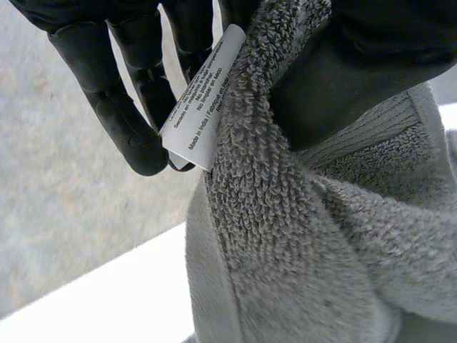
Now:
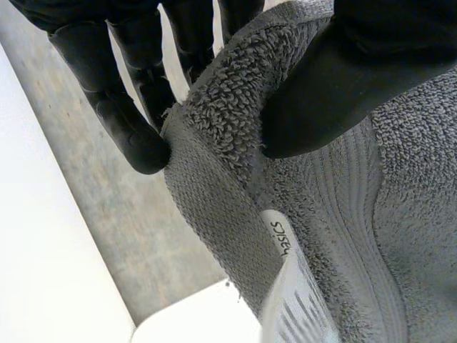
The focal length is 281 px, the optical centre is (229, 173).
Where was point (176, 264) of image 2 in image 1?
[35, 253]
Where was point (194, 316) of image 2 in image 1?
[51, 313]
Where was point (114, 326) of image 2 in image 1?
out of view
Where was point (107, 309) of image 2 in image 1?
out of view
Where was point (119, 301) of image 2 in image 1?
out of view
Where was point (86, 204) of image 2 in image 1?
out of view
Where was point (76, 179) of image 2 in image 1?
out of view
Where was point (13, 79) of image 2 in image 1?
out of view
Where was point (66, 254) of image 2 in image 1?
out of view
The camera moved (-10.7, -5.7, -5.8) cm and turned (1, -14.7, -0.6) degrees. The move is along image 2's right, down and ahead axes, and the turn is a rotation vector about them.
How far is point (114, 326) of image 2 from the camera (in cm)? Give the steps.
Match in image 1: out of view, so can't triangulate
Estimated depth ≈ 59.1 cm
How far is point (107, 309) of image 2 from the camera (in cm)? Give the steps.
Match in image 1: out of view, so can't triangulate
Estimated depth ≈ 59.9 cm
